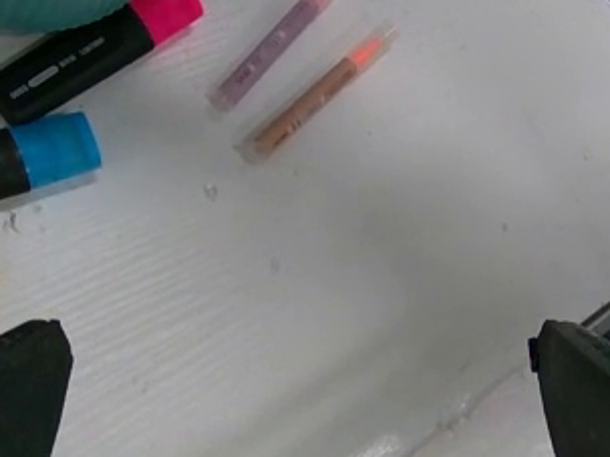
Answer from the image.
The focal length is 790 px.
[request] Using depth, how far is pixel (25, 51) from pixel (97, 168)?
A. 0.134m B. 0.061m
[reply] B
[request] between pixel (441, 355) and pixel (25, 51) which is further from camera
A. pixel (25, 51) B. pixel (441, 355)
[reply] B
[request] How far from pixel (190, 313) is pixel (206, 399)?
A. 0.039m B. 0.067m
[reply] A
[request] In three-dimensional space, how far apart are pixel (119, 427) and pixel (441, 355)?
A. 0.788m B. 0.368m C. 0.171m D. 0.080m
[reply] C
[request] Depth estimate for pixel (186, 321), please.
A. 0.080m B. 0.351m C. 0.168m
[reply] B
